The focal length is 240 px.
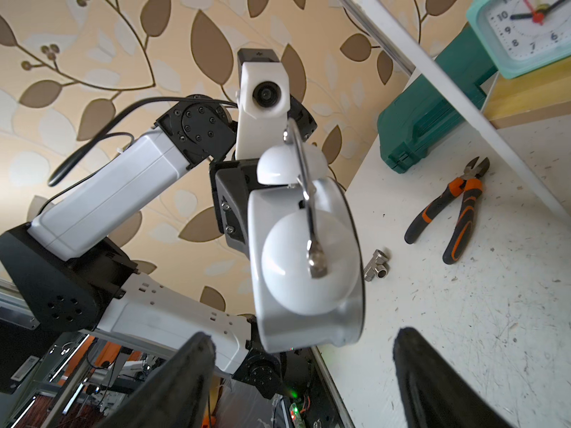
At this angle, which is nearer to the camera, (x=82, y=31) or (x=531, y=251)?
(x=531, y=251)

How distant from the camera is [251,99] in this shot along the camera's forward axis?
183 mm

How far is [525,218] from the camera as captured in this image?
0.256 meters

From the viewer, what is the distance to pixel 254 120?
193mm

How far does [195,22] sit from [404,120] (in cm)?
55.0

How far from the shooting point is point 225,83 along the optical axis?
2.089ft

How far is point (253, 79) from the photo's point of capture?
0.591ft

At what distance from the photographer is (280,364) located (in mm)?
419

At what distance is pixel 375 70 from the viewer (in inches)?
27.94

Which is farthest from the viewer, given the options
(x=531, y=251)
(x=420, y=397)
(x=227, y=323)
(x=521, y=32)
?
(x=227, y=323)

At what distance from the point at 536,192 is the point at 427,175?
22.9cm

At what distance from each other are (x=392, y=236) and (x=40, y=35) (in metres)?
0.841

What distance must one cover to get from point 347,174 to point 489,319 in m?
0.553

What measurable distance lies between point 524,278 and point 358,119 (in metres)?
0.594

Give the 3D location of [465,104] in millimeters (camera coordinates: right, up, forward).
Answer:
(135, 76, 169)

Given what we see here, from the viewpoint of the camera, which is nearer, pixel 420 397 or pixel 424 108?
pixel 420 397

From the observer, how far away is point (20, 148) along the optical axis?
58.0cm

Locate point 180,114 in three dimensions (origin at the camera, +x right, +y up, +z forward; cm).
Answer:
(-11.3, 10.1, 26.5)

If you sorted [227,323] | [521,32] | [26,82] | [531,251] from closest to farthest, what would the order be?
[521,32] < [531,251] < [227,323] < [26,82]

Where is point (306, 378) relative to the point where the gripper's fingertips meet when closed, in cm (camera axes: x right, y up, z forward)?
(3.2, -22.4, 33.3)

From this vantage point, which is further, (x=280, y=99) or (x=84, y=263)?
(x=84, y=263)

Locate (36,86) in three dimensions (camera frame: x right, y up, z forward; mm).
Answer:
(-553, 266, 564)

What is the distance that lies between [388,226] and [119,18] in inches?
29.20

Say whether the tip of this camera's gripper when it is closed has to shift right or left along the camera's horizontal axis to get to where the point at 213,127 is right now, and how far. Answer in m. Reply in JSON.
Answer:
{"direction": "left", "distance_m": 0.086}

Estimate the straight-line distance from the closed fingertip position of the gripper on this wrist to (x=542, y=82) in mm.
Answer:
216

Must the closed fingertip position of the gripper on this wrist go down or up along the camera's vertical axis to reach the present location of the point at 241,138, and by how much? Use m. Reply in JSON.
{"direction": "up", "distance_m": 0.109}

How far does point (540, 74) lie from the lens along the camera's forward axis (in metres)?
0.150
